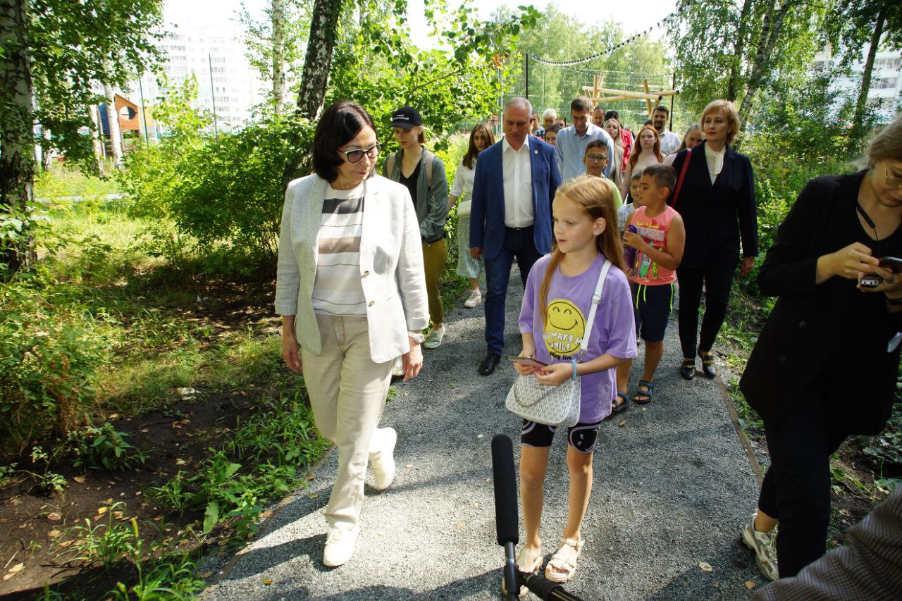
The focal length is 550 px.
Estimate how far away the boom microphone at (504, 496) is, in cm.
115.0
